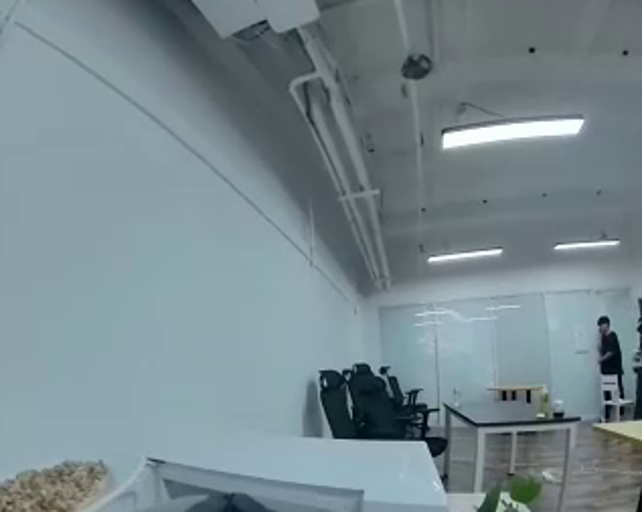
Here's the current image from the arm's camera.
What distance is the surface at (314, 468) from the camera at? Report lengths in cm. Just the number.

37

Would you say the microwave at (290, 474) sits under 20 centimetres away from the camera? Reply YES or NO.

NO

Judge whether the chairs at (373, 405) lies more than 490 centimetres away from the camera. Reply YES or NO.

NO

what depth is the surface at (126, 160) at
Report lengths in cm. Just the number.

92

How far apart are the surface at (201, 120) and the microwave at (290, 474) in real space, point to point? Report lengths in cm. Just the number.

163

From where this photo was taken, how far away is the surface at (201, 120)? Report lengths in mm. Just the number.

1507

